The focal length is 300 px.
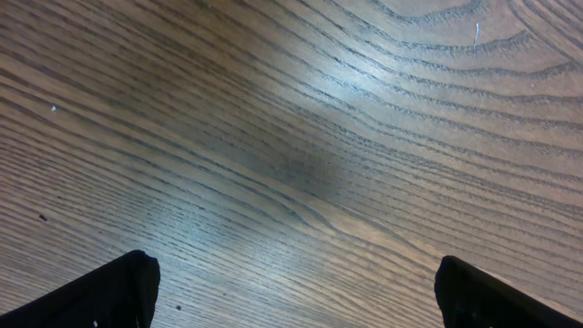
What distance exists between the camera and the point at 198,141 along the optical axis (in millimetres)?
150

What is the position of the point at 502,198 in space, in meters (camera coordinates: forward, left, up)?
(0.172, -0.123, -0.020)

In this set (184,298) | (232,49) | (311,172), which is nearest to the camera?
(232,49)

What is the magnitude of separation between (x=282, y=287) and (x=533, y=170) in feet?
0.531

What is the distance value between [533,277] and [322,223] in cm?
15.0

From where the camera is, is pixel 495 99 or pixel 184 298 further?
pixel 184 298

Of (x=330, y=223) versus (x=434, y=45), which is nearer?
(x=434, y=45)

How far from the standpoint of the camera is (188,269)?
6.90 inches

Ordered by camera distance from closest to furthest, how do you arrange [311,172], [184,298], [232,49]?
[232,49]
[311,172]
[184,298]

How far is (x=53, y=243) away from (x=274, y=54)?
161mm

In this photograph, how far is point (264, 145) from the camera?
15.3 cm

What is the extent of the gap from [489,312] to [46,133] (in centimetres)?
19.2

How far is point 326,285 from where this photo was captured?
0.185m

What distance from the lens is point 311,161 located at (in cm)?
15.8

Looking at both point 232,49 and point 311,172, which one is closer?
point 232,49

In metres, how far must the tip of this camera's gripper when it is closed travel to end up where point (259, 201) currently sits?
0.072

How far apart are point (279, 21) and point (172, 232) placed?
0.125 meters

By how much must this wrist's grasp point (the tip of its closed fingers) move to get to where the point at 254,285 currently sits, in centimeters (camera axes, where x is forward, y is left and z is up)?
(8.7, 2.3, -4.1)

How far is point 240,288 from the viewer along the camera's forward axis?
0.182m

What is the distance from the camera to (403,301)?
0.194m

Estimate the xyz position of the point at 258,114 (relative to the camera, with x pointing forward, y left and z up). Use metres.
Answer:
(0.148, 0.017, 0.025)

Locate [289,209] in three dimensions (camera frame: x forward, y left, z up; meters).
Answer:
(0.166, 0.002, -0.025)

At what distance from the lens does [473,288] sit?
7.7 centimetres

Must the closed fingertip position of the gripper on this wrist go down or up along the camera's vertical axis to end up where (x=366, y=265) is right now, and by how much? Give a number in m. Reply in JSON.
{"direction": "down", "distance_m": 0.028}

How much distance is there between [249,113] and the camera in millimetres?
147

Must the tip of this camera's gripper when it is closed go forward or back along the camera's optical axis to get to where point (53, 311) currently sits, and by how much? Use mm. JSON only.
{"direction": "back", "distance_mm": 36}

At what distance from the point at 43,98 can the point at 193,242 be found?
4.04 inches
